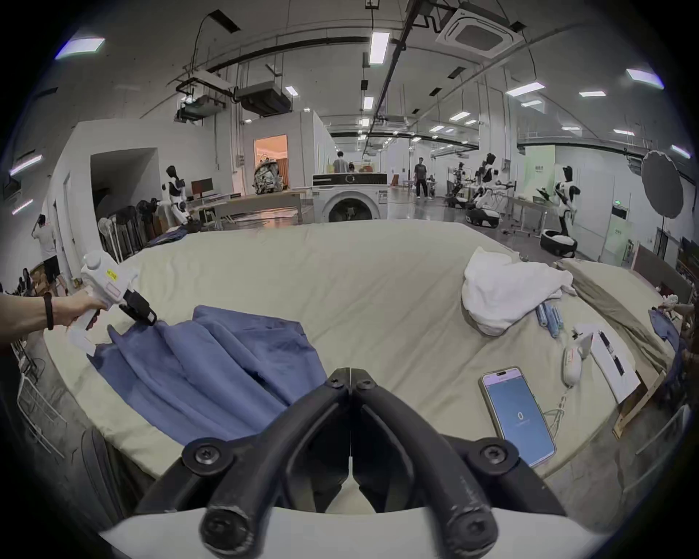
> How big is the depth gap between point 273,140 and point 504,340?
16 feet
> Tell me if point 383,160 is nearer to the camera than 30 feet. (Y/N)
Y
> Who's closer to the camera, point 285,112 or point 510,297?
Point 510,297
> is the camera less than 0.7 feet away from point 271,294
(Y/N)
N
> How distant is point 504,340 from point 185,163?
22 feet
